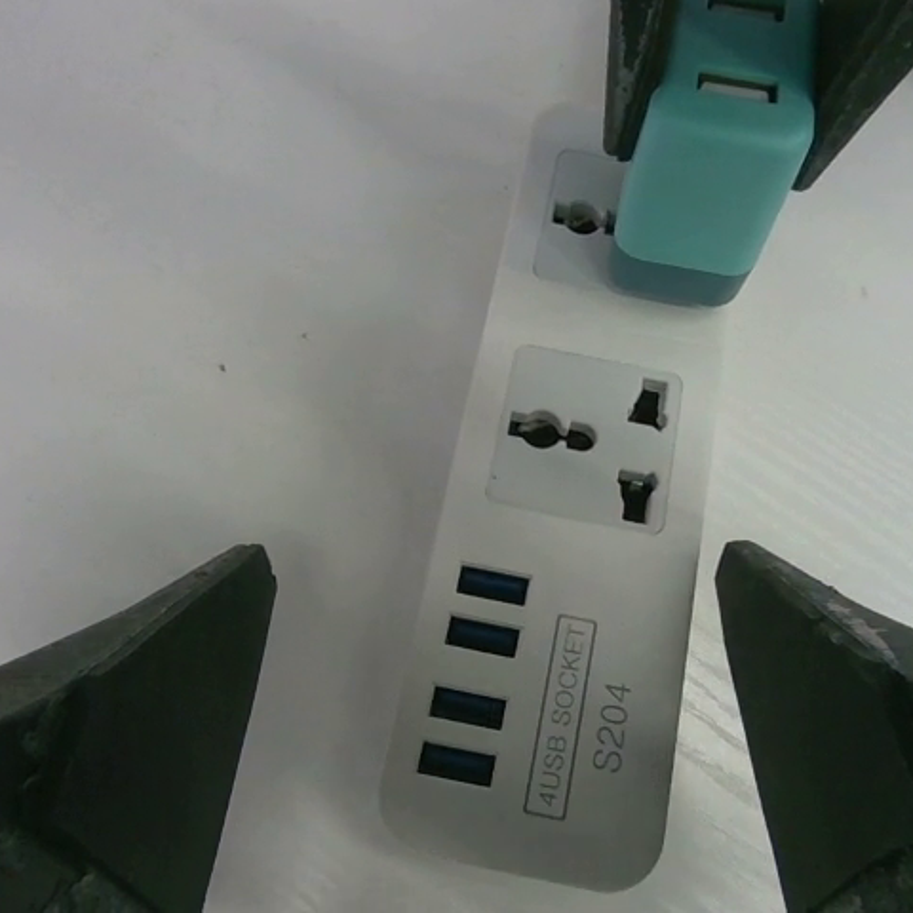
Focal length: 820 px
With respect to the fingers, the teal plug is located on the right.
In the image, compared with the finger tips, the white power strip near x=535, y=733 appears lower.
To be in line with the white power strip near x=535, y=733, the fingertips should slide 7 millimetres to the right.
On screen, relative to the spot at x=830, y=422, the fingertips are lower.
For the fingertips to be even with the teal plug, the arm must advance 38 millimetres.
